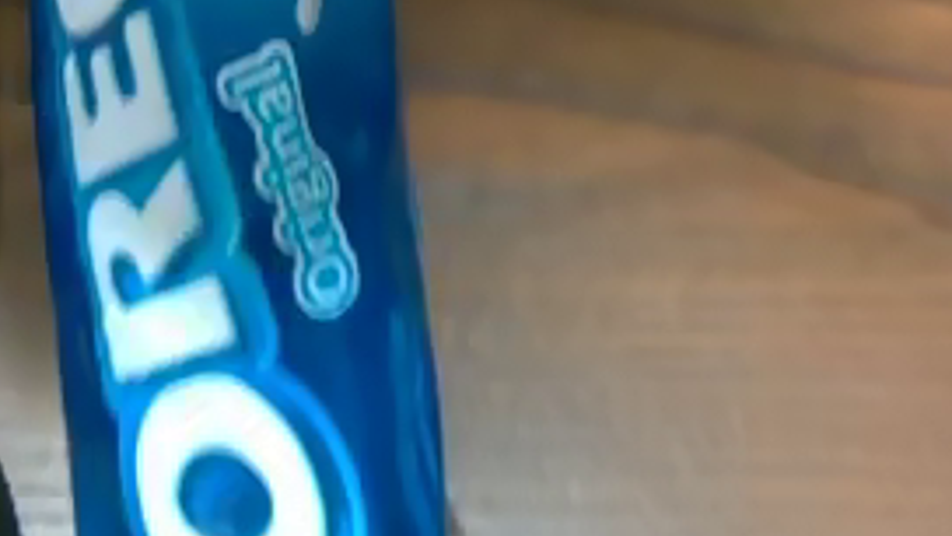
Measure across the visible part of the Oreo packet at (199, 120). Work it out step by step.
Physical span ~ 4.2 cm
Endpoints: (40, 128), (400, 112)
Span in pixels = sqrt((400 - 40)**2 + (128 - 112)**2) = 360 px
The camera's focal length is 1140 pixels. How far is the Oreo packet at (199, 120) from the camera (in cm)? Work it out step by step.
Depth = focal length * physical span / span in pixels = 1140 * 4.2 / 360 = 13.3 cm
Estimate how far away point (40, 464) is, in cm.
16.1
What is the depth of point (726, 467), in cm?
18.0
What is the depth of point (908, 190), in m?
0.187
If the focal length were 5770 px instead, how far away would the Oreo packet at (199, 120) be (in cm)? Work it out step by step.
Depth = focal length * physical span / span in pixels = 5770 * 4.2 / 360 = 67.3 cm
